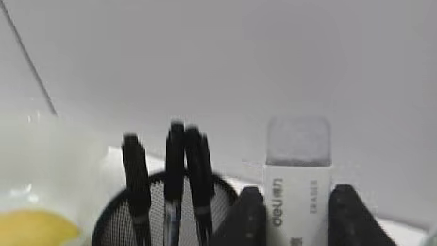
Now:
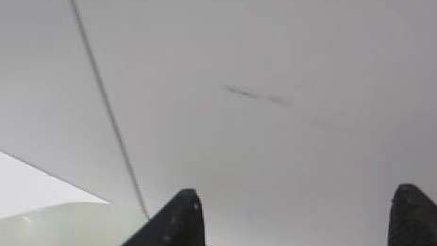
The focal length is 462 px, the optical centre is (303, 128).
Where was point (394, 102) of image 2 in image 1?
out of view
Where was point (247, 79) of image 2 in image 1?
out of view
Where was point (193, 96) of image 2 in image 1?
out of view
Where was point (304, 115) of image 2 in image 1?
[184, 0]
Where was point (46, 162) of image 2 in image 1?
out of view
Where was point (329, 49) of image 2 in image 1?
out of view
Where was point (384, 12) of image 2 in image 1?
out of view
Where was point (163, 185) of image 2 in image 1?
[69, 88]
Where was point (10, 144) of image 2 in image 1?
out of view
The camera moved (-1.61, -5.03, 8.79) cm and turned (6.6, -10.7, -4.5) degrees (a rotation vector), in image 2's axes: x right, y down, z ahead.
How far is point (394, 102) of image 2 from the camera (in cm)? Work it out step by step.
Same point in image 1: out of view, so can't triangulate
Estimated depth ≈ 23.4 cm
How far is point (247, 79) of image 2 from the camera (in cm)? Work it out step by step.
Same point in image 1: out of view, so can't triangulate
Estimated depth ≈ 28.1 cm
